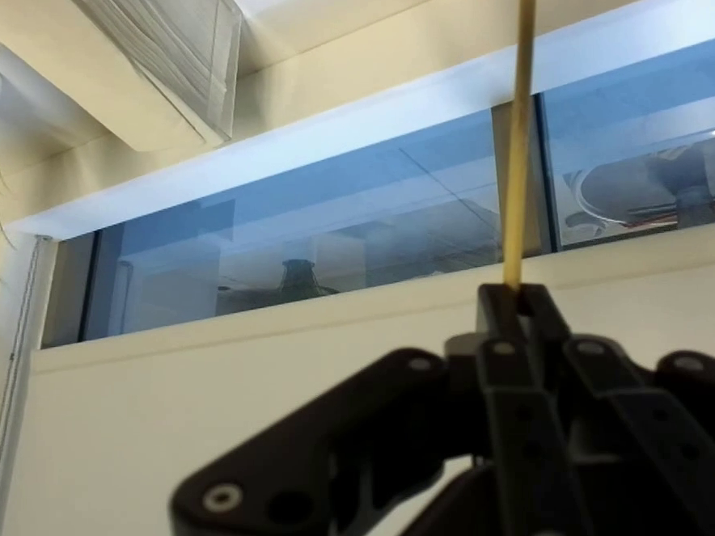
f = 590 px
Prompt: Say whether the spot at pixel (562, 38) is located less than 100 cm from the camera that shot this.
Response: yes

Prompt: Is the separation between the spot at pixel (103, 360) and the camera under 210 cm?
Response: yes

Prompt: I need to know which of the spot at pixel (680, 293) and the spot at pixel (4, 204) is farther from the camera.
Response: the spot at pixel (4, 204)

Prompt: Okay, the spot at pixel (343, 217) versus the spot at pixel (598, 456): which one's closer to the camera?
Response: the spot at pixel (598, 456)

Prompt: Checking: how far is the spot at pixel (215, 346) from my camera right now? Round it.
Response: 84 cm

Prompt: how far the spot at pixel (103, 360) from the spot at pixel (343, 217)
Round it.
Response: 45 cm

